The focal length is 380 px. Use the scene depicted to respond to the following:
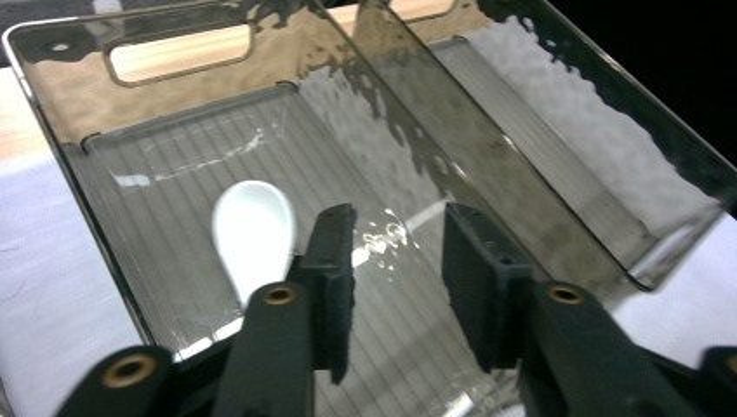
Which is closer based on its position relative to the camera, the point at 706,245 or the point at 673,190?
the point at 673,190

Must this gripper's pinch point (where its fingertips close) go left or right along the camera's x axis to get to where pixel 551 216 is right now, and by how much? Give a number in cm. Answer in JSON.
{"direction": "right", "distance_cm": 9.2}

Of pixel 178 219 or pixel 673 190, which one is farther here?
pixel 673 190

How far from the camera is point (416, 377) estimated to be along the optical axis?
20.9 cm

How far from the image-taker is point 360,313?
218 millimetres

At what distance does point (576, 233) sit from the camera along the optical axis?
0.201 m

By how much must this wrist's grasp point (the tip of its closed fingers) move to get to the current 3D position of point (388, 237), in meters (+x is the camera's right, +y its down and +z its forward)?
(0.003, 0.011, 0.134)

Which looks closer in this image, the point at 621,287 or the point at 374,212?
the point at 621,287

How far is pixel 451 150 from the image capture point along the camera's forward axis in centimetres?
24.8

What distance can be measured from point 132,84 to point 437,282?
0.718 feet

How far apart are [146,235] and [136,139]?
69 millimetres

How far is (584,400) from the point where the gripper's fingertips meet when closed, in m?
0.071

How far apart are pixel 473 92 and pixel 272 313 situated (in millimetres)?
332

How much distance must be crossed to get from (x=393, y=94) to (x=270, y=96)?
4.57 inches

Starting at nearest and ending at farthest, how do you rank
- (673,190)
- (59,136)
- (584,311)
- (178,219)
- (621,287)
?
1. (584,311)
2. (59,136)
3. (621,287)
4. (178,219)
5. (673,190)

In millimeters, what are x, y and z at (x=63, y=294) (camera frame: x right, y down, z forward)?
(-152, 43, 186)

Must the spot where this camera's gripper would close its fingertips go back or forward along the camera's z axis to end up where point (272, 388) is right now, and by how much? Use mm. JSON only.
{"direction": "back", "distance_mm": 65}

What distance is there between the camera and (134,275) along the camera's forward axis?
196 millimetres

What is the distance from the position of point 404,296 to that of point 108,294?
0.159 m

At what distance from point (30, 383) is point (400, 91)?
25.6 centimetres

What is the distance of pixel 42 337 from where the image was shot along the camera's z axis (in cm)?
17.6

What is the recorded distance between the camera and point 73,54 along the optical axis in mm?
186

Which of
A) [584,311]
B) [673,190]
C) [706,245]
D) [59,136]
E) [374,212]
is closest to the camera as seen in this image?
[584,311]

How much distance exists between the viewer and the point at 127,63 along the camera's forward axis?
0.683 feet

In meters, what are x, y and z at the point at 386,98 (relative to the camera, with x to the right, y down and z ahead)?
(0.010, -0.063, 0.215)

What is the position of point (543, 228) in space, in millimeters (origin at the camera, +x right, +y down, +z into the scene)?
(100, 11, 215)

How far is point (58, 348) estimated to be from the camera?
6.89 inches
